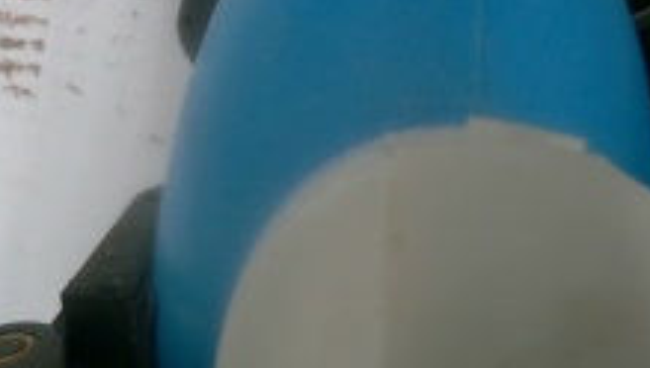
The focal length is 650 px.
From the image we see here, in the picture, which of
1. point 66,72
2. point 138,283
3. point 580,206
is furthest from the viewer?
point 66,72

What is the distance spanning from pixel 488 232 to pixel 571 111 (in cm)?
2.1

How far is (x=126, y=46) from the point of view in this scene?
0.291 meters

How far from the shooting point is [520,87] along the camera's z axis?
72 mm

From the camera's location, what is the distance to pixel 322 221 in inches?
2.56

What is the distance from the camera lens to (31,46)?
28.7 centimetres

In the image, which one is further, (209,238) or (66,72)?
(66,72)

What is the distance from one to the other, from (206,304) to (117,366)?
0.053 ft

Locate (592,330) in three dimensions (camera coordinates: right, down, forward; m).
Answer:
(0.024, 0.013, 0.059)

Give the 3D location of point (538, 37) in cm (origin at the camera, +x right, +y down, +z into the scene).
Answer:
(2.5, -1.7, 7.5)

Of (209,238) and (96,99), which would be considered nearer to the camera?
(209,238)

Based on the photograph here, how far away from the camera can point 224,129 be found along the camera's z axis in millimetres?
78

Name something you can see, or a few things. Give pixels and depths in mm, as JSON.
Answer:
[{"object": "white cap", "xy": [488, 327], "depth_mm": 59}]

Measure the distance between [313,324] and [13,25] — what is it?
0.274 metres

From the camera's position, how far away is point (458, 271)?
60 millimetres

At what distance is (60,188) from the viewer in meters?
0.299

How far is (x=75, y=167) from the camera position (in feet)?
0.979
